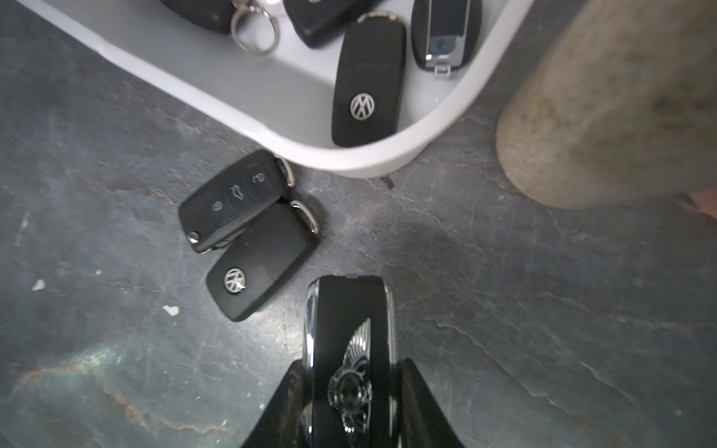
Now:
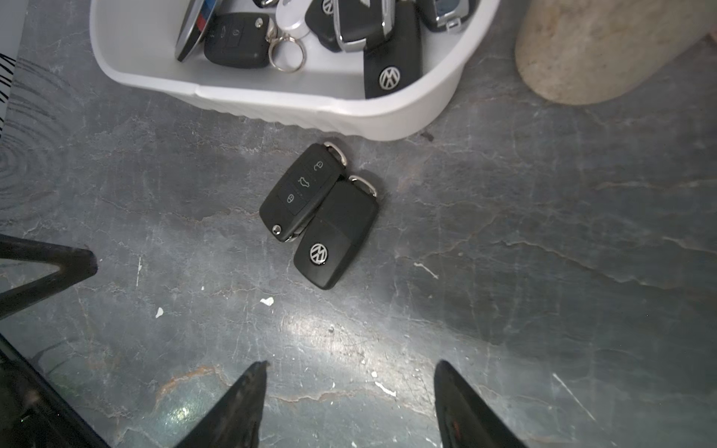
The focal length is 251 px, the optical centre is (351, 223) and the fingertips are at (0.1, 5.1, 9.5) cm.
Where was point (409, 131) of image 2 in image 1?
[367, 175]
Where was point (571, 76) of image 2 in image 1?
[542, 179]
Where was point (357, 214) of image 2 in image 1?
[286, 249]
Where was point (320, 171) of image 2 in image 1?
[259, 186]
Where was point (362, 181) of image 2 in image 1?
[304, 210]
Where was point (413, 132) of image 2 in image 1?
[372, 176]
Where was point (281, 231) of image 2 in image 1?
[199, 240]
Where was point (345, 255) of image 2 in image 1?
[265, 292]
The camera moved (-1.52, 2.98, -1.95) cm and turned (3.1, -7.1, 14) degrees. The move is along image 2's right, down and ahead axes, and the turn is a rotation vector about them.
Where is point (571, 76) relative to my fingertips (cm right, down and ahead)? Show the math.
Same point in image 1: (542, 179)
Lens distortion: small, but non-square pixels can throw off triangulation
Depth by eye ≈ 11.1 cm
Right of the camera ≈ 9.8 cm
Down from the camera ≈ -6.1 cm
Offset = (right, down, depth) − fingertips = (9.8, -6.1, 11.1) − (0.1, 5.1, 9.5) = (9.7, -11.2, 1.6) cm
Between the fingers? no
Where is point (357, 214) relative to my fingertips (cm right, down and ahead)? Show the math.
Same point in image 1: (286, 249)
Lens distortion: small
With the camera's turn undone = (286, 249) rotated by (-3.1, 7.1, -14) degrees = (327, 273)
Disparity in y = 273 − 214 = 59 px
Pixels from centre = 273 − 223 = 50 px
Depth = (focal length × move down − pixels from centre × move ahead) ÷ disparity = (251 × 2.98 − 50 × (-1.95)) ÷ 59 = (747.98 − (-97.5)) ÷ 59 = 845.48 ÷ 59 = 14.3 cm
Right of the camera = (x − centre x) × depth ÷ focal length = (357 − 351) × 14.3 ÷ 251 = 0.3 cm
Down from the camera = (y − centre y) × depth ÷ focal length = (214 − 223) × 14.3 ÷ 251 = -0.5 cm
Offset = (right, down, depth) − fingertips = (0.3, -0.5, 14.3) − (0.1, 5.1, 9.5) = (0.2, -5.6, 4.8) cm
Between the fingers? no
